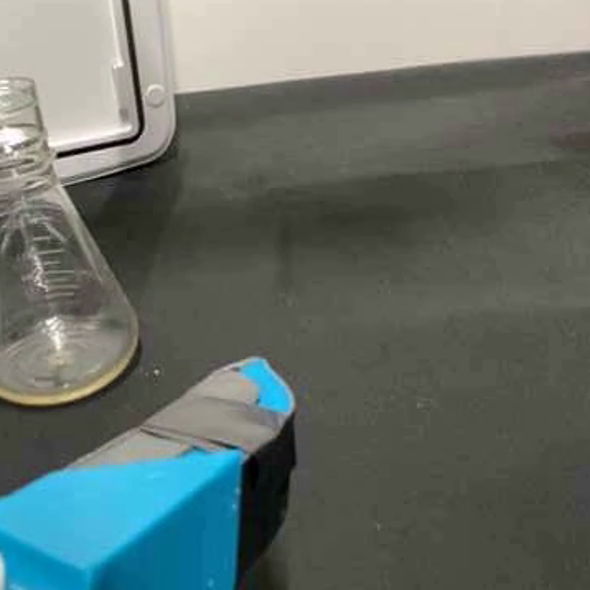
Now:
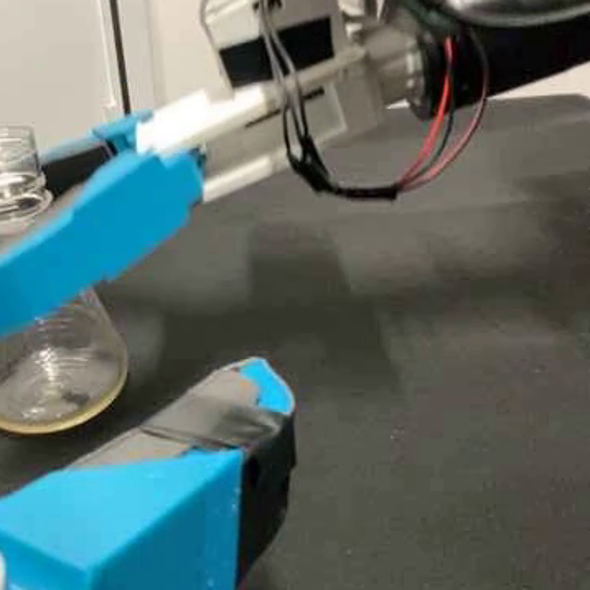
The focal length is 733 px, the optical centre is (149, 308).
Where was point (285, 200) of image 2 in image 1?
[306, 159]
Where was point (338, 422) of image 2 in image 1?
[362, 391]
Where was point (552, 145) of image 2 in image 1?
[581, 102]
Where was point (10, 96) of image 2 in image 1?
[13, 56]
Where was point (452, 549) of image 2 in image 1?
[487, 524]
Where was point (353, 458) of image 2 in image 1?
[378, 429]
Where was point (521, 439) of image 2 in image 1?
[558, 407]
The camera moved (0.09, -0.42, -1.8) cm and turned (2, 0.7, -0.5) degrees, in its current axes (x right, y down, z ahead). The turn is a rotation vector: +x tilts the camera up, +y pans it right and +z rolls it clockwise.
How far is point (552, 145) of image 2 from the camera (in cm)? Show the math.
Match in image 1: (581, 102)
Lens distortion: too large to triangulate
Estimated depth ≈ 61.9 cm
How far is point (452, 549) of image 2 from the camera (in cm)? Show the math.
Match in image 1: (487, 524)
Lens distortion: small
Corrected for the turn = (487, 524) rotated by (-2, -0.7, 0.5) degrees = (478, 554)
Disparity in x = 478 - 452 = 26 px
Pixels from centre = 478 - 149 = 329 px
Depth = (focal length * move right - pixels from centre * move ahead) / disparity = (733 * 0.09 - 329 * (-1.8)) / 26 = (65.97 - (-592.2)) / 26 = 658.17 / 26 = 25.3 cm
